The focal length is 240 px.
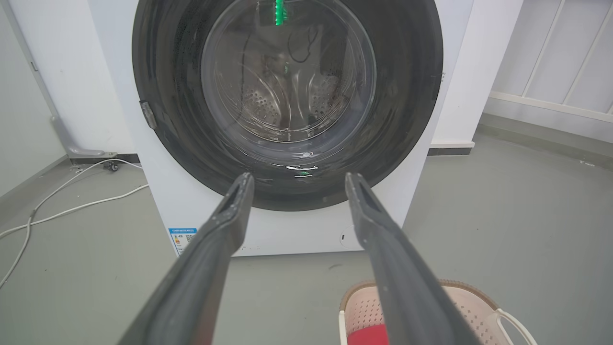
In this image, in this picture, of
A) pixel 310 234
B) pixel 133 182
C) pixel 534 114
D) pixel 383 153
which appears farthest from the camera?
pixel 534 114

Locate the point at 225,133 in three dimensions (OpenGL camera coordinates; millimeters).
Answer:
(-160, 61, -469)

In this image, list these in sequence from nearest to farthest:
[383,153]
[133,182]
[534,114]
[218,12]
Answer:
[218,12]
[383,153]
[133,182]
[534,114]

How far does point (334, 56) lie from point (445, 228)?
708 millimetres

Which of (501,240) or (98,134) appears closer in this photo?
(501,240)

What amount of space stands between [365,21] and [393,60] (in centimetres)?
7.6

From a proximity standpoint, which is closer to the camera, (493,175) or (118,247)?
(118,247)

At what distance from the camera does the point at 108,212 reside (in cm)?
87.0

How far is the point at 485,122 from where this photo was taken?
61.69 inches

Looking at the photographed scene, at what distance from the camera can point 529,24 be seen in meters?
1.287

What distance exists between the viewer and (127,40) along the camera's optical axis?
368 mm

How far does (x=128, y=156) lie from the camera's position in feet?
3.865

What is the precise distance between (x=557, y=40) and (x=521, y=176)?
2.854ft

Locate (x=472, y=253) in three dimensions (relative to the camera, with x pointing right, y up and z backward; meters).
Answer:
(0.516, -0.278, -0.713)

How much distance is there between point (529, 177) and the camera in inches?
42.90

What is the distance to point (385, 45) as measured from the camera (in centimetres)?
37.7

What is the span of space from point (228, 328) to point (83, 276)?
0.467m

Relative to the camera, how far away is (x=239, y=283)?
628 millimetres

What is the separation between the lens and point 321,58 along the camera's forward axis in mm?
442

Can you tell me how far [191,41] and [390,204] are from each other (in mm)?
546

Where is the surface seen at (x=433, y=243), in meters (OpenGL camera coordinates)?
(0.411, -0.256, -0.749)

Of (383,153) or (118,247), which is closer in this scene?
(383,153)

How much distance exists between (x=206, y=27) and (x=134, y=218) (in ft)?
2.573
